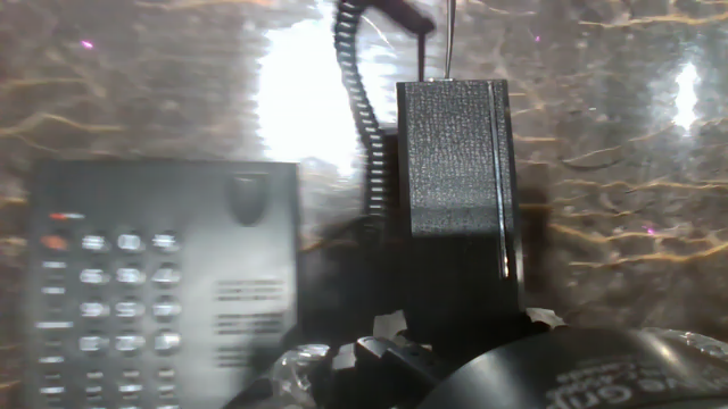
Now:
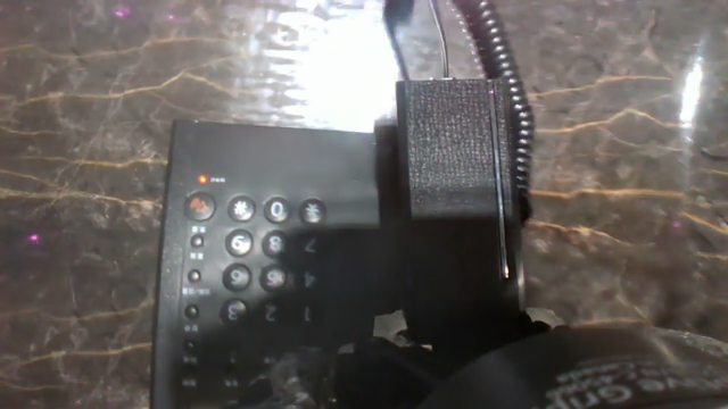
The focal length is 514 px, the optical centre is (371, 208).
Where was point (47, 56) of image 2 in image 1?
out of view
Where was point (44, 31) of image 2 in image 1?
out of view
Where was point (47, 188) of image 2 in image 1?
out of view
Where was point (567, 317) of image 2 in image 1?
hidden
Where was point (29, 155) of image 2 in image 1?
out of view
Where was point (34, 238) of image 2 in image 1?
out of view
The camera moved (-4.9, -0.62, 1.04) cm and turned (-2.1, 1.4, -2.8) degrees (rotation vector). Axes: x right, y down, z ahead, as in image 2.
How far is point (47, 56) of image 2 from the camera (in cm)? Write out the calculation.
Match in image 1: out of view, so can't triangulate
Depth ≈ 28.1 cm
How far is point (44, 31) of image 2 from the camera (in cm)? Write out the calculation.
Match in image 1: out of view, so can't triangulate
Depth ≈ 27.9 cm
